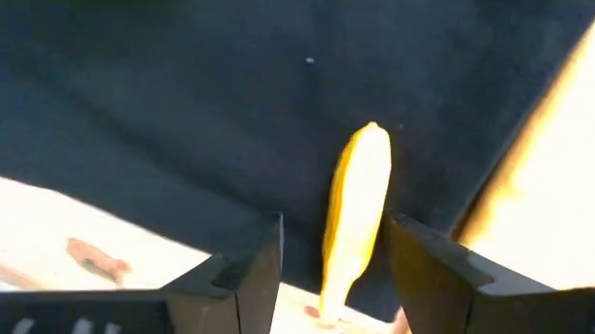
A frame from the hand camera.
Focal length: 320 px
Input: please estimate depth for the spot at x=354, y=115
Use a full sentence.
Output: The spot at x=354, y=115 appears at a camera distance of 0.099 m.
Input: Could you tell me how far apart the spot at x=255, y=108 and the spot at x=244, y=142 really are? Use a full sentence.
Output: Going straight from the spot at x=255, y=108 to the spot at x=244, y=142 covers 0.012 m.
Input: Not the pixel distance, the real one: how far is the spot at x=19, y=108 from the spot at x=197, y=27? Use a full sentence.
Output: Taking depth into account, the spot at x=19, y=108 and the spot at x=197, y=27 are 0.065 m apart.
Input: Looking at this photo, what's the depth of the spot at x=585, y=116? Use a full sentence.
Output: The camera depth at the spot at x=585, y=116 is 0.091 m.
